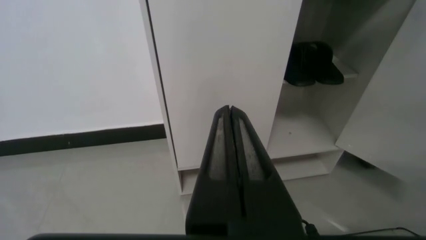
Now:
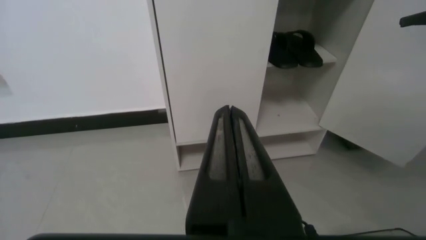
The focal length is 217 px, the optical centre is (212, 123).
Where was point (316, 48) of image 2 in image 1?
[334, 61]
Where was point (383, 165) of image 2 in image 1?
[406, 187]
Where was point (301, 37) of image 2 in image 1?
[315, 48]
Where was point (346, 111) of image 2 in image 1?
[369, 133]
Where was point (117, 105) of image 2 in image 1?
[113, 121]
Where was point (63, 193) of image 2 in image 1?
[52, 222]
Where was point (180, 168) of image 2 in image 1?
[182, 192]
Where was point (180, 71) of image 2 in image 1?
[180, 95]
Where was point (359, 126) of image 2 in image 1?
[384, 150]
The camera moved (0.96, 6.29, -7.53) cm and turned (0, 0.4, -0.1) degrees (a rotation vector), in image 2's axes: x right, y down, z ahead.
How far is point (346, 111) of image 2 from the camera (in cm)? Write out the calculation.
Match in image 1: (369, 133)
Lens distortion: small
Without the rotation = (369, 133) rotated by (0, -0.4, 0.1) degrees = (367, 133)
Shift in y = 133 - 111 = 22 px
Pixels from centre = 133 - 123 = 10 px
Depth = (focal length × move down - pixels from centre × move ahead) / shift = (217 × 6.29 - 10 × (-7.53)) / 22 = (1364.93 - (-75.3)) / 22 = 1440.23 / 22 = 65.5 cm
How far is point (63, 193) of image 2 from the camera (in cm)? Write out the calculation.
Match in image 1: (52, 222)
Lens distortion: small
Without the rotation = (52, 222) rotated by (0, -0.4, 0.1) degrees = (49, 222)
Shift in y = 222 - 193 = 29 px
Pixels from centre = 222 - 123 = 99 px
Depth = (focal length × move down - pixels from centre × move ahead) / shift = (217 × 6.29 - 99 × (-7.53)) / 29 = (1364.93 - (-745.47)) / 29 = 2110.4 / 29 = 72.8 cm
